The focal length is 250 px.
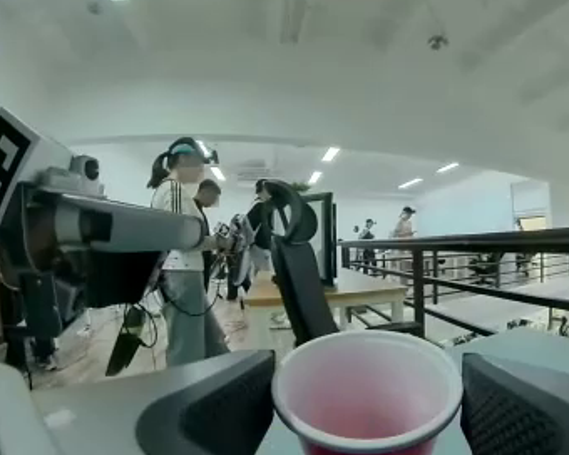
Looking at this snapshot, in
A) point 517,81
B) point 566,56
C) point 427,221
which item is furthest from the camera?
point 427,221

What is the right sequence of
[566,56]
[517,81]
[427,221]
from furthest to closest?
[427,221] → [517,81] → [566,56]

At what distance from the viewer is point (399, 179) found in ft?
17.153

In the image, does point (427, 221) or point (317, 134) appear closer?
point (317, 134)

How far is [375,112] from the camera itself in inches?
113.21

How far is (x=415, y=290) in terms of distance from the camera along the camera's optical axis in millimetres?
1256

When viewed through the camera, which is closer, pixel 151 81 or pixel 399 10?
pixel 399 10

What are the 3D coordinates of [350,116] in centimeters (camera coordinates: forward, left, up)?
(286.8, -74.0, 136.1)

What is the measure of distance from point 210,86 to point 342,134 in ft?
5.342

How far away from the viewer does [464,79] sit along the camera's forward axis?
2.832 m

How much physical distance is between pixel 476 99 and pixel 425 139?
123.5 centimetres

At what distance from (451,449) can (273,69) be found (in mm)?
3382

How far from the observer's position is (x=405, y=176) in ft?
16.982

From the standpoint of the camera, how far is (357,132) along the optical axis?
288.3 cm

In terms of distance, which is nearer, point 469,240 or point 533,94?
point 469,240

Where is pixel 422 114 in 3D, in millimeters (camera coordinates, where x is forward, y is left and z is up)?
(2884, -1757, 1561)

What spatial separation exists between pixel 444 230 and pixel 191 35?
18.719ft

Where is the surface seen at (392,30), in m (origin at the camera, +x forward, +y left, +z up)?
(2.465, -1.143, 2.447)

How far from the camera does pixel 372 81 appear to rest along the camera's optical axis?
284.1 cm

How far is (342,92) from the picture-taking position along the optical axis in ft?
9.331

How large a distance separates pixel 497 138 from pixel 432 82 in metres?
1.434

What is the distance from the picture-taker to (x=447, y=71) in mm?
2821

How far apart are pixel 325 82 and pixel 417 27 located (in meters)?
1.346
